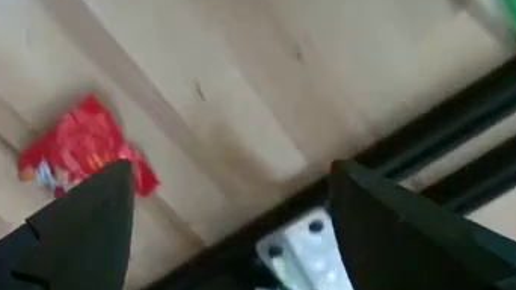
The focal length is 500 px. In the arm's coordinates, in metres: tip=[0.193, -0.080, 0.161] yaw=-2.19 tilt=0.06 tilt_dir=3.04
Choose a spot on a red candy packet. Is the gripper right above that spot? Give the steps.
Red candy packet: at (82, 144)
Spot straight below the gripper: (209, 9)
Error right in the picture ≈ -0.072 m
Error up in the picture ≈ -0.070 m
Picture right, in the arm's axes = (cos(yaw), sin(yaw)) = (cos(-2.19), sin(-2.19)) = (-0.580, -0.814)
Picture up, in the arm's axes = (-sin(yaw), cos(yaw)) = (0.814, -0.580)
Move = error right · picture right + error up · picture up = -0.072 · (-0.580, -0.814) + (-0.070) · (0.814, -0.580) = (-0.015, 0.099) m
Target = tip + move = (0.193, -0.080) + (-0.015, 0.099) = (0.178, 0.019) m
Distance to move = √((-0.015)² + 0.099²) = 0.100 m
Lined up (within 0.02 m)? 0.100 ≥ 0.02, so no
